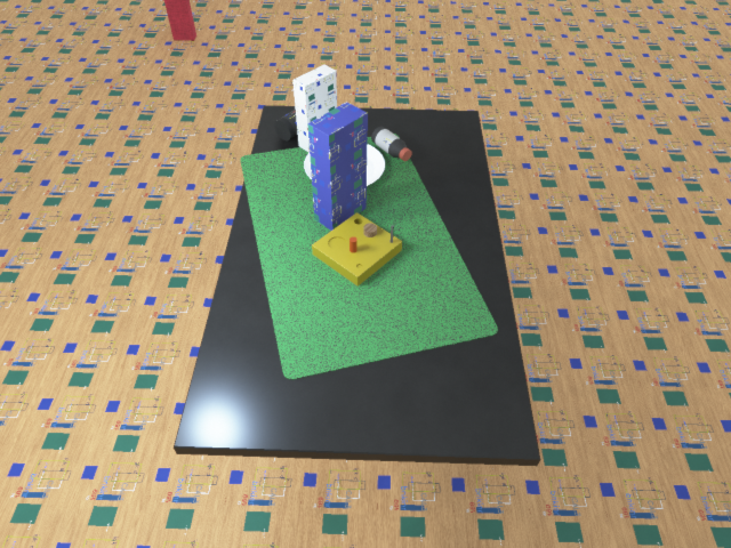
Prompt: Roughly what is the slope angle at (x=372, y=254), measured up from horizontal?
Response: around 1°

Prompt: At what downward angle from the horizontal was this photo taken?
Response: around 48°

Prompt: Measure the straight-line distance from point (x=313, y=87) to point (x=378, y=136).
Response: around 20.3 cm

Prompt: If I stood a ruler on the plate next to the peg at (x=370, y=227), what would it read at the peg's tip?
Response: around 1.5 cm

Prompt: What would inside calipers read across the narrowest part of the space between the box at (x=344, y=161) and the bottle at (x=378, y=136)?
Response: around 17.2 cm

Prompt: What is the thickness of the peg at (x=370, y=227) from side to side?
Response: around 2.8 cm

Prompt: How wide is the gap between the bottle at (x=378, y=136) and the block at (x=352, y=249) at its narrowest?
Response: around 22.8 cm

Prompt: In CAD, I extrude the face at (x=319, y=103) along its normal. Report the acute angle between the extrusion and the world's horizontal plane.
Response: around 0°

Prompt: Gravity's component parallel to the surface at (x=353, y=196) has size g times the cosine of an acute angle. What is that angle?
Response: around 0°

